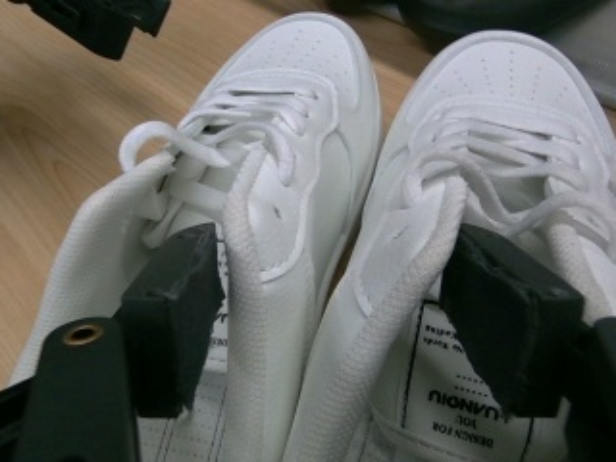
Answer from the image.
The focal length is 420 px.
In terms of distance to the camera, which is greater: the spot at pixel [66, 337] or the spot at pixel [243, 372]? spot at pixel [243, 372]
Tell me how far into the scene the spot at pixel [516, 162] sits, measured from the camera. (in cm) 13.1
I need to know which is nearer the camera, the spot at pixel [74, 360] or the spot at pixel [568, 274]. spot at pixel [74, 360]
Report the depth value at the spot at pixel [455, 266]. (in cm) 9.0
What's the range from the camera to the spot at pixel [108, 299] in cm? 10.4
